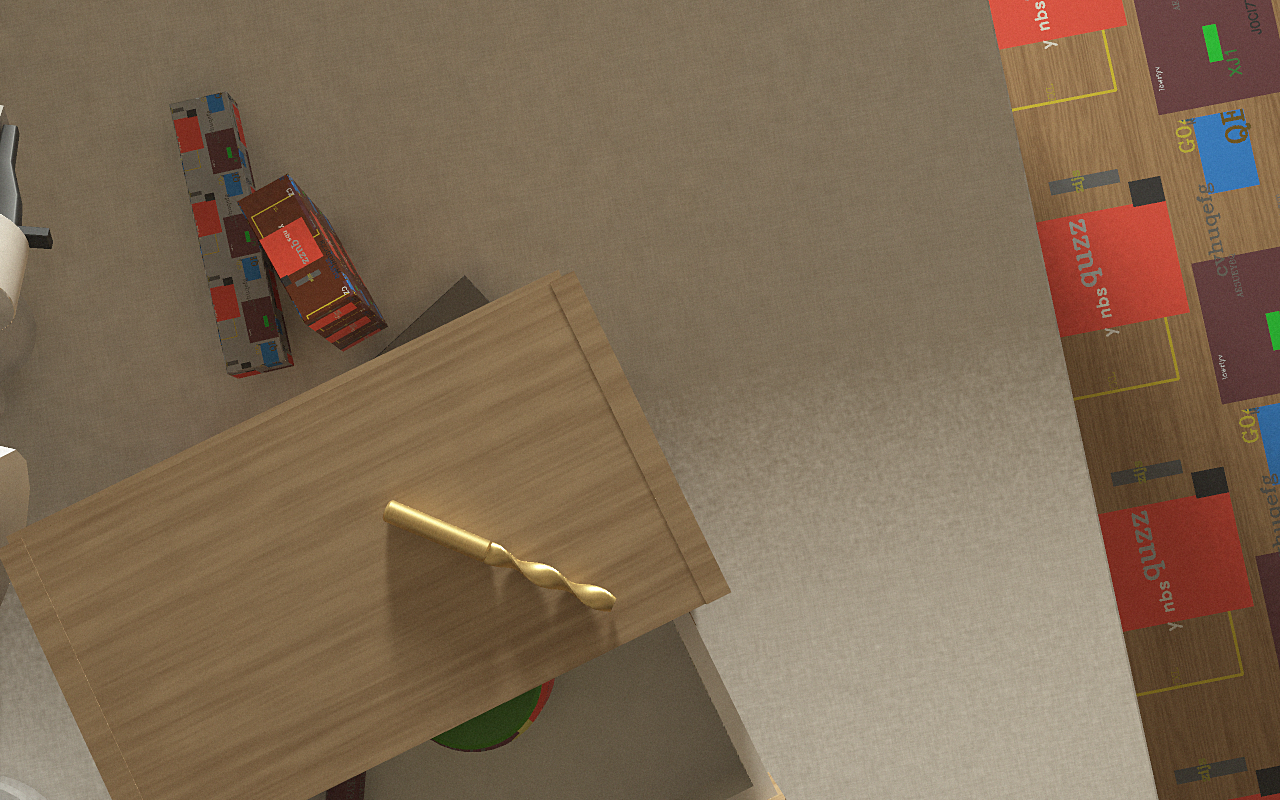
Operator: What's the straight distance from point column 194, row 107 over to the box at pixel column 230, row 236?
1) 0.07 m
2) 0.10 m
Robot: 2
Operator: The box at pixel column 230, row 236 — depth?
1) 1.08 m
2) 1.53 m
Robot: 2
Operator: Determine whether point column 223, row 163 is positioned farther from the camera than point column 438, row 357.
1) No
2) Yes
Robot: 2
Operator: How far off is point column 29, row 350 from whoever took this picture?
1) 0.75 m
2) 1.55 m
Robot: 2
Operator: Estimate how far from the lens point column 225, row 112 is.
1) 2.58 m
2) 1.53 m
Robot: 2
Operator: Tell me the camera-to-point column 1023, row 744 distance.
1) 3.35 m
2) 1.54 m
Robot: 2
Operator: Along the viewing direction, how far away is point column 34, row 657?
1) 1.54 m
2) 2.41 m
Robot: 1
